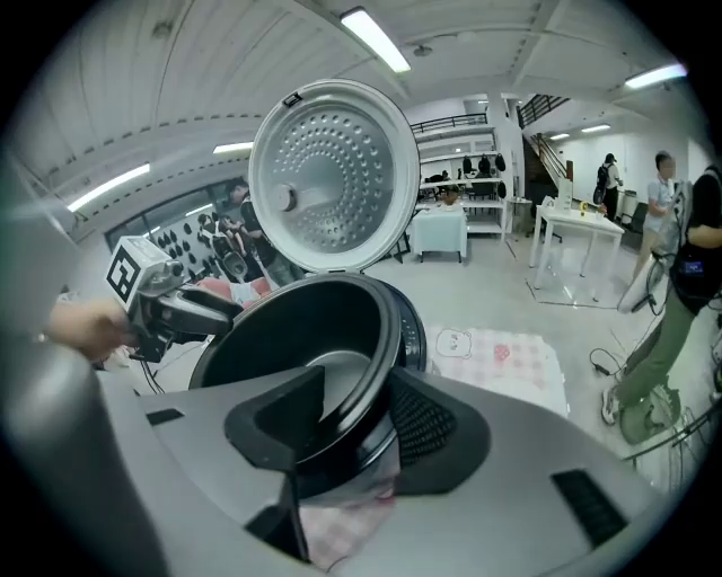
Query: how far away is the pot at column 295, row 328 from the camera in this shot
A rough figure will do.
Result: 0.25 meters
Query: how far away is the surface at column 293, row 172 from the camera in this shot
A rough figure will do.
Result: 0.22 meters
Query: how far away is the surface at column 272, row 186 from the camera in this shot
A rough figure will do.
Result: 0.24 meters
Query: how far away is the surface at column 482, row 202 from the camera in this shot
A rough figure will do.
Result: 2.30 meters
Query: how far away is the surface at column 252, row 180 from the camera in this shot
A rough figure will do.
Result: 0.23 meters
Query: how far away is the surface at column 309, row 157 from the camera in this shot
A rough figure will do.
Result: 0.20 meters
